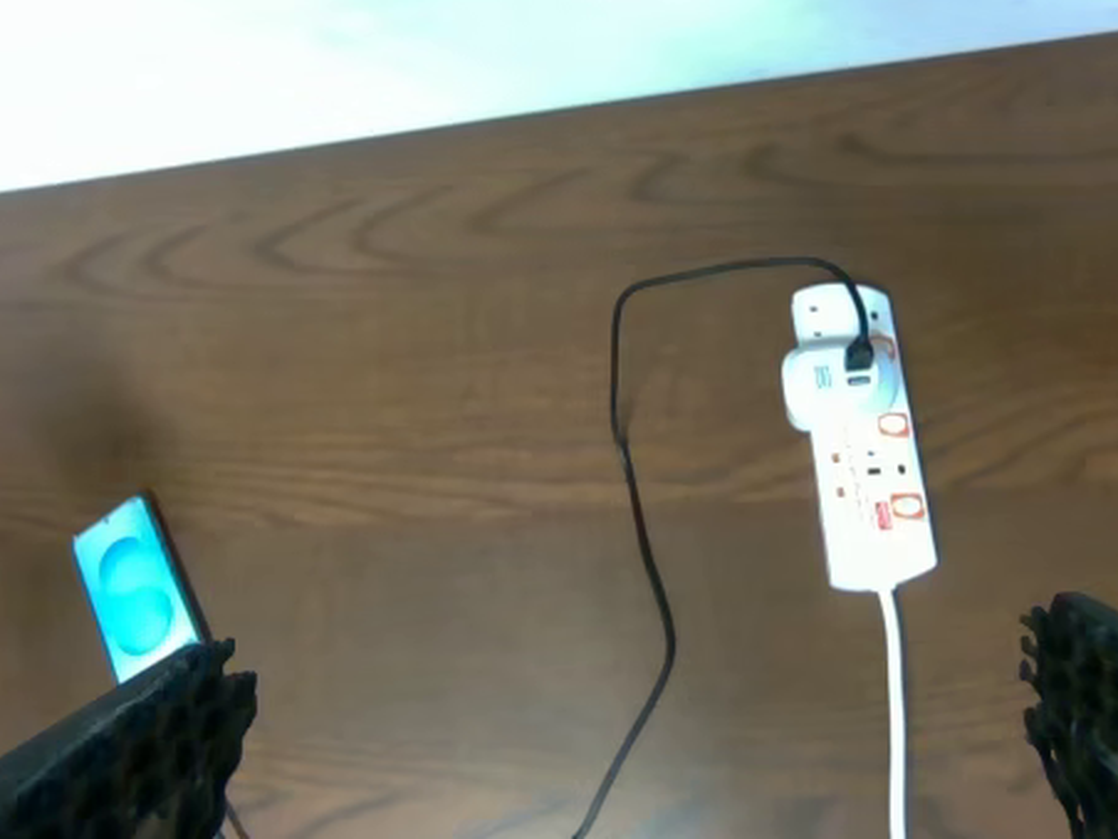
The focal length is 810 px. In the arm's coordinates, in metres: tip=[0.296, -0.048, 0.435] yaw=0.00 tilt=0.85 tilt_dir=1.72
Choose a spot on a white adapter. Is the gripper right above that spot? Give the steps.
White adapter: at (849, 409)
Where the gripper would land: (727, 725)
Error right in the image ≈ 0.087 m
Error up in the image ≈ 0.182 m
Image right, in the arm's axes = (cos(yaw), sin(yaw)) = (cos(0.00), sin(0.00)) = (1.000, 0.000)
Image up, in the arm's axes = (-sin(yaw), cos(yaw)) = (0.000, 1.000)
Move = error right × image right + error up × image up = 0.087 × (1.000, 0.000) + 0.182 × (0.000, 1.000) = (0.087, 0.182) m
Goal = tip + move = (0.296, -0.048) + (0.087, 0.182) = (0.383, 0.134) m
Distance to move = √(0.087² + 0.182²) = 0.202 m
Lined up (within 0.02 m)? 0.202 ≥ 0.02, so no
